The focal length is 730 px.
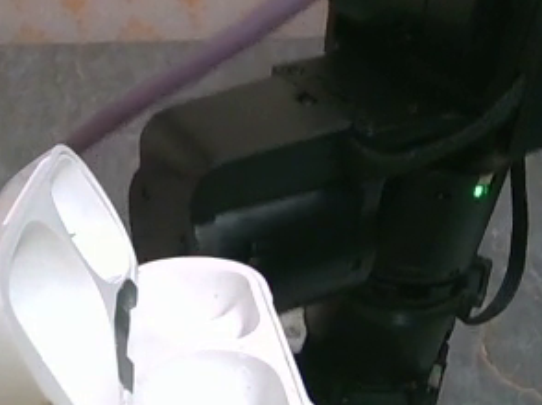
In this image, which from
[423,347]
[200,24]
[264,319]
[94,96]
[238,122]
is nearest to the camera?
[264,319]

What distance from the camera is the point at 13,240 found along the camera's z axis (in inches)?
2.56

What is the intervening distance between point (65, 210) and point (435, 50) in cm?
14.0

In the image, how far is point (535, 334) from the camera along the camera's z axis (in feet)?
1.40

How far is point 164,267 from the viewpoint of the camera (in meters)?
0.10

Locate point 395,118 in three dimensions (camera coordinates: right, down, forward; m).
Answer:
(0.034, -0.023, 0.204)

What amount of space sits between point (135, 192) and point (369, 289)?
92 mm

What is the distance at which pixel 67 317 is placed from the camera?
69 millimetres

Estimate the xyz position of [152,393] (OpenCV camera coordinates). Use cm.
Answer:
(-1.2, 1.8, 6.9)

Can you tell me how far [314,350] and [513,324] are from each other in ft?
0.61

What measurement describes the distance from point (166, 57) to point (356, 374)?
0.50m

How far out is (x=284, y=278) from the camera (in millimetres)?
207

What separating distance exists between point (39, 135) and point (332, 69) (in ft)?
1.57

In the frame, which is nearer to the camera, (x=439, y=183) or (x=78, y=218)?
(x=78, y=218)

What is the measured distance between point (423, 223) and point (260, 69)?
46.7cm

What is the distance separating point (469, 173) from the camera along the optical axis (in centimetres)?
22.8

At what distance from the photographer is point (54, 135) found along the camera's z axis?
0.65m

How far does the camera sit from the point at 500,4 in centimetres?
18.8

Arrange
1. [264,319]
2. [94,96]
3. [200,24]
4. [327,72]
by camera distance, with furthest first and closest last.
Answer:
[200,24], [94,96], [327,72], [264,319]

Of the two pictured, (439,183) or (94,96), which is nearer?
(439,183)

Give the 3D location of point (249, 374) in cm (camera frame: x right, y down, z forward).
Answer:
(-0.2, 1.7, 7.2)

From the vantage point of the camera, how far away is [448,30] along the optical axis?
193mm

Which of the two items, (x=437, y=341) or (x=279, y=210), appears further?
(x=437, y=341)
